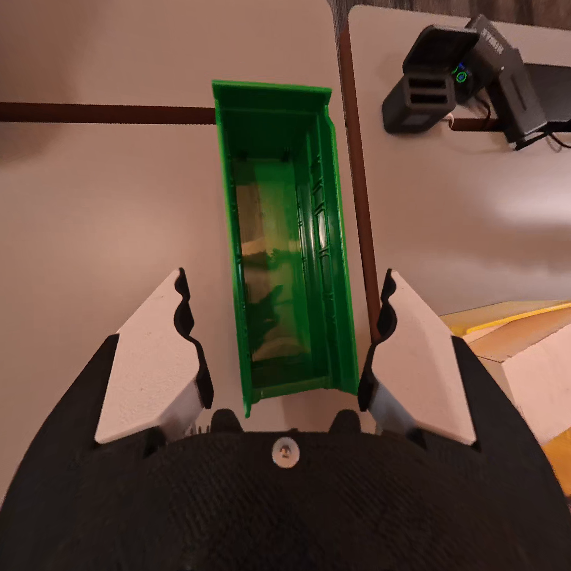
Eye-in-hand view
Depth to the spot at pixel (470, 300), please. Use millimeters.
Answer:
372 mm
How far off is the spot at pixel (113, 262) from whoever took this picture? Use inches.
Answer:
11 in
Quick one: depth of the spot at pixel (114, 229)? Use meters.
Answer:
0.27 m
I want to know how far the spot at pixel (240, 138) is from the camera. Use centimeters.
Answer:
26 cm
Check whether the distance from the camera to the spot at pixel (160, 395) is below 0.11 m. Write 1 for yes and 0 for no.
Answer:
1
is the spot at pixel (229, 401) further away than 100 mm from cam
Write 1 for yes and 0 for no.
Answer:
1
